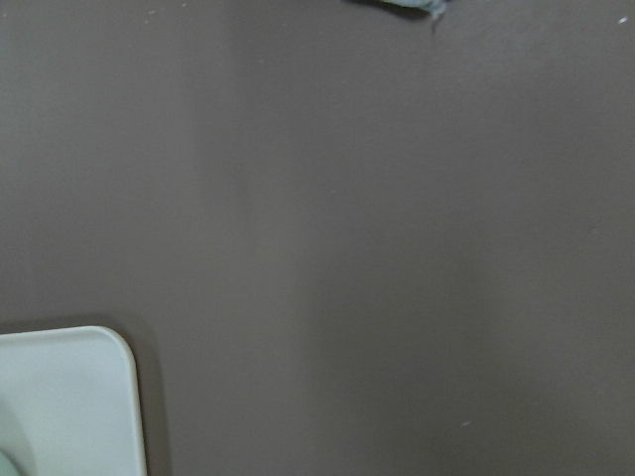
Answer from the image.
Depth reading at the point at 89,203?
about 37.0cm

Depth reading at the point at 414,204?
about 30.0cm

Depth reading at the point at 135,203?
about 35.8cm

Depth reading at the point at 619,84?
about 26.8cm

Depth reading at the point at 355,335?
about 31.0cm

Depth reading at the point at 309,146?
about 32.0cm

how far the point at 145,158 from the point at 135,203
about 3.6cm

